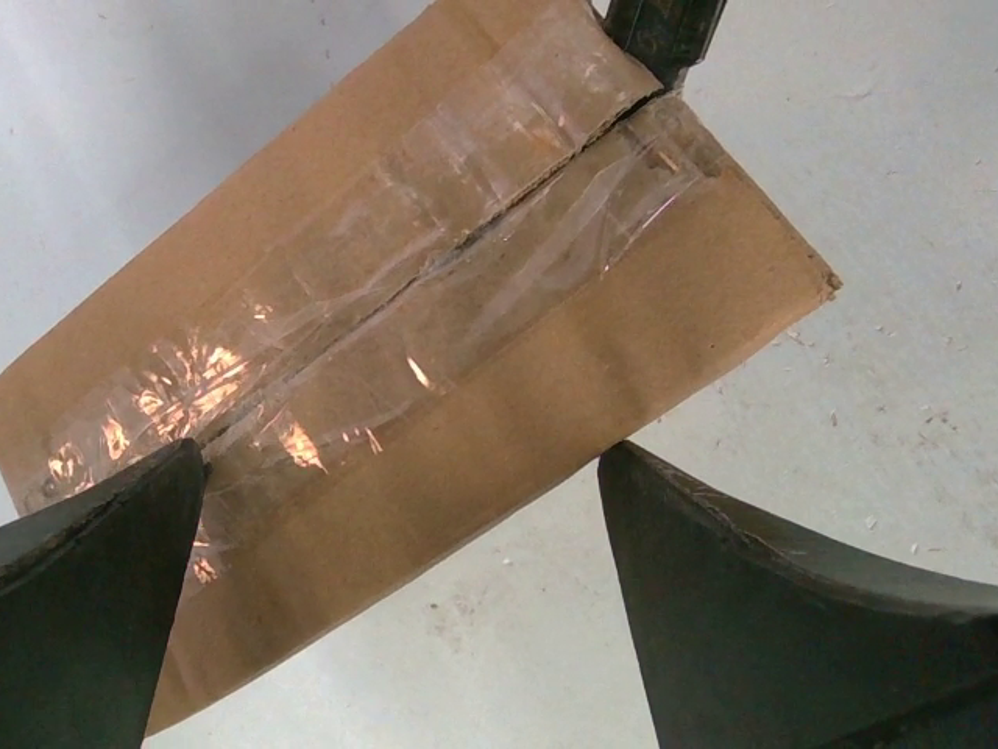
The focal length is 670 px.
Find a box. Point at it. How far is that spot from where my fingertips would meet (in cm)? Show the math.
Where the fingertips would meet: pixel (400, 456), depth ≈ 14.9 cm
Box: pixel (496, 258), depth ≈ 13.3 cm
Ahead = object depth − fingertip depth = 13.3 − 14.9 = -1.6 cm
Right of the fingertips ≈ 1.9 cm
Down from the fingertips ≈ -4.1 cm
Straight-line distance = √(ahead² + right² + down²) = √((-1.6)² + 1.9² + (-4.1)²) = 4.8 cm
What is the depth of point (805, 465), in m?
0.21
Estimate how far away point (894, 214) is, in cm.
21.3
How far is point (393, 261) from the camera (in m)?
0.14
